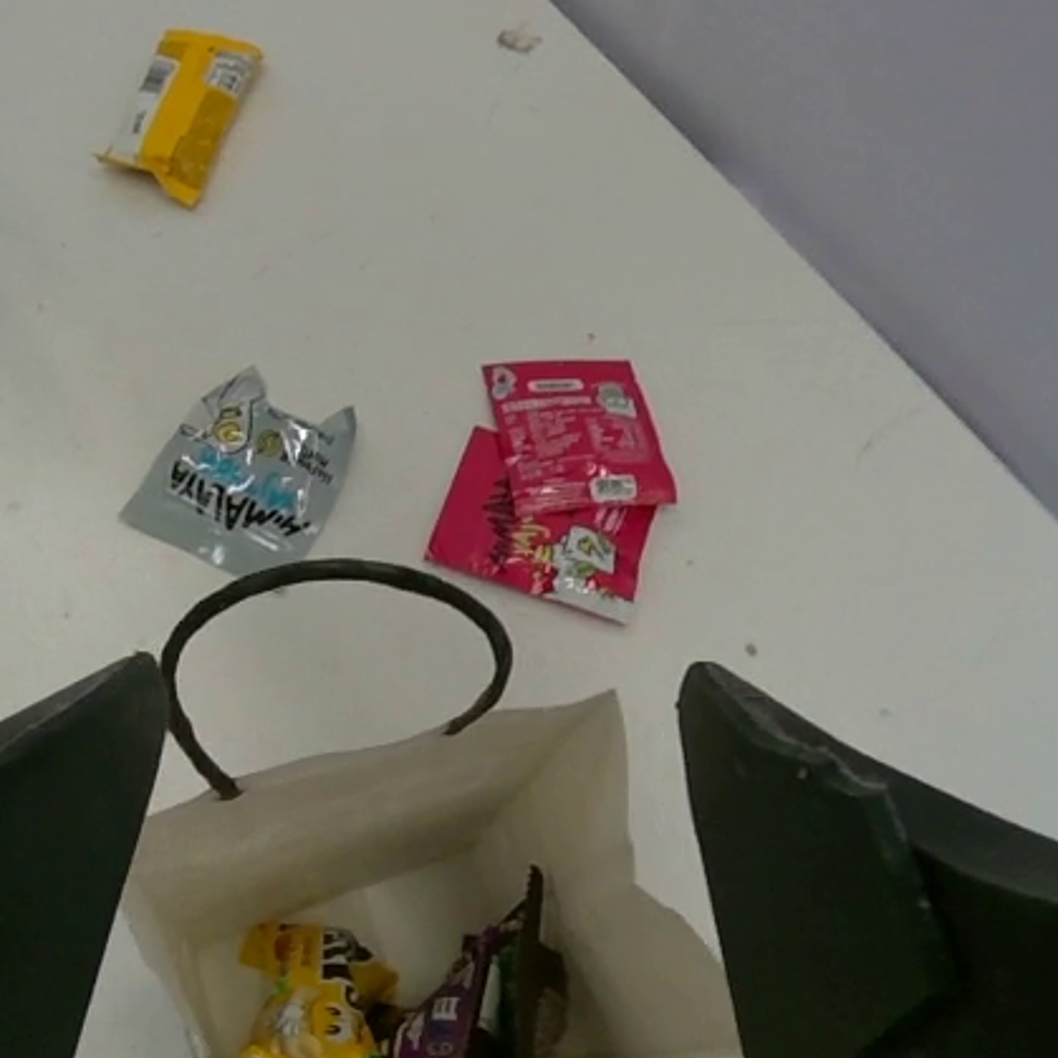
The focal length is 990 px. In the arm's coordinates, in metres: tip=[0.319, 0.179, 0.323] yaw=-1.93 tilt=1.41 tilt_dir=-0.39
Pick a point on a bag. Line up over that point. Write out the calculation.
Bag: pixel (296, 849)
Going straight down, the gripper lands at: (340, 950)
Error right in the picture ≈ -0.018 m
Error up in the picture ≈ 0.017 m
Picture right, in the arm's axes = (cos(yaw), sin(yaw)) = (cos(-1.93), sin(-1.93)) = (-0.352, -0.936)
Picture up, in the arm's axes = (-sin(yaw), cos(yaw)) = (0.936, -0.352)
Move = error right · picture right + error up · picture up = -0.018 · (-0.352, -0.936) + 0.017 · (0.936, -0.352) = (0.022, 0.011) m
Target = tip + move = (0.319, 0.179) + (0.022, 0.011) = (0.341, 0.190) m
Length of the move = √(0.022² + 0.011²) = 0.025 m
Lined up before moving (within 0.02 m)? 0.025 ≥ 0.02, so no
